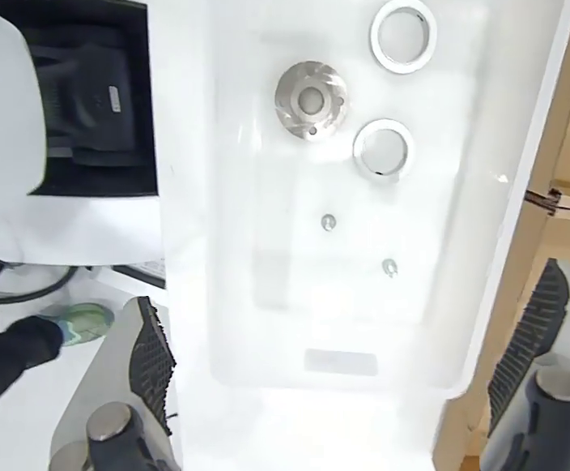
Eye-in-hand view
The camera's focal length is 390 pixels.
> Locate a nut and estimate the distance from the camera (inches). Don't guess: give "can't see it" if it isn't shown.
[390, 267], 13.6 inches
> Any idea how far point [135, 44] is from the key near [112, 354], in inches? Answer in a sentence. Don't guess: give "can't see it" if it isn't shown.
can't see it
